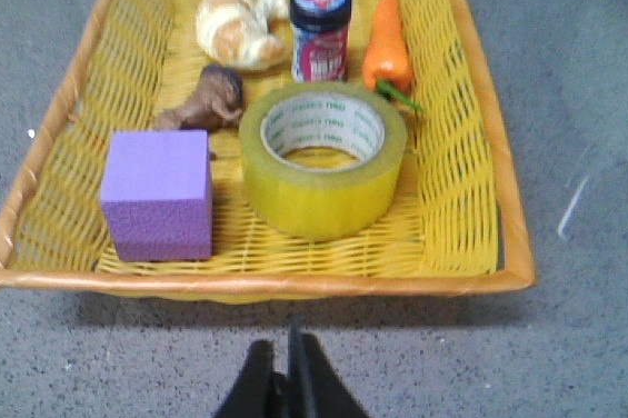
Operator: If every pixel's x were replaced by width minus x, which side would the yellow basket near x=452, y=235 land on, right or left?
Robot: left
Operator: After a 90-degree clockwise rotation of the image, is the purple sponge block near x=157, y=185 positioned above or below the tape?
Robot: above
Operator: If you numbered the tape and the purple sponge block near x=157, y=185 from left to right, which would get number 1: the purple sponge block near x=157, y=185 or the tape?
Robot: the purple sponge block
